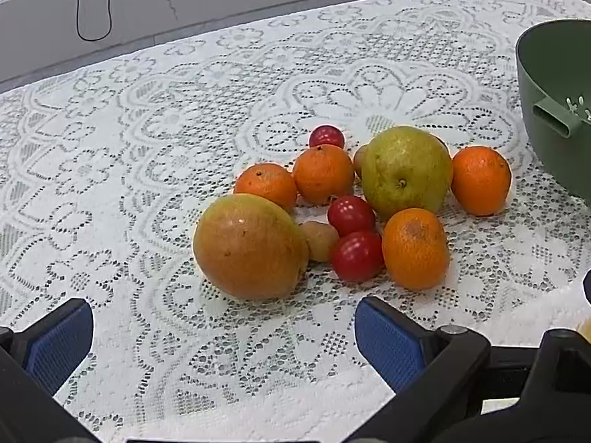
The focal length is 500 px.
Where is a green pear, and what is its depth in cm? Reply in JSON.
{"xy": [407, 170], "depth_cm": 28.8}
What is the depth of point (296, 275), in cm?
28.4
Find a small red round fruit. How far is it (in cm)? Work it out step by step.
Location: (348, 212)
Edge pixels: (327, 218), (373, 211)
Span in pixels = √((373 − 327)² + (218 − 211)²) = 47 px
Real span ≈ 3.0 cm
Depth = focal length × real span ÷ span in pixels = 500 × 3.0 ÷ 47 = 31.9 cm
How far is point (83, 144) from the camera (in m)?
0.490
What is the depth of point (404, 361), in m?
0.107
